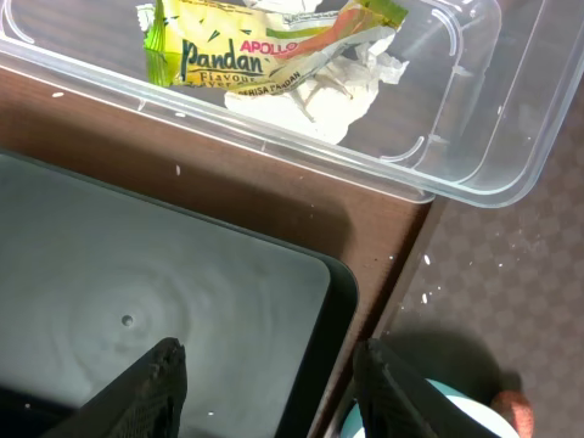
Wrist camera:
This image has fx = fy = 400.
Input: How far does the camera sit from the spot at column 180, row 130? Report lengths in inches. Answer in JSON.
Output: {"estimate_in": 10.3}
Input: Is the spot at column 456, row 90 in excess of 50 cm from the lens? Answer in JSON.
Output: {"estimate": false}
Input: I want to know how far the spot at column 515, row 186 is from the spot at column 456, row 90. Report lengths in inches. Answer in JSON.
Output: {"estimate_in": 4.6}
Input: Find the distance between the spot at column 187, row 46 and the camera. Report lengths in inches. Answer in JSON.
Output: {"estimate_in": 7.4}
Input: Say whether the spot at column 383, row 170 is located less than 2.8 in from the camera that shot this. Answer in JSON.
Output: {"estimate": false}
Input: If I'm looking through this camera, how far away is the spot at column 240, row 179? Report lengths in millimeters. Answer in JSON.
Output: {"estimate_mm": 266}
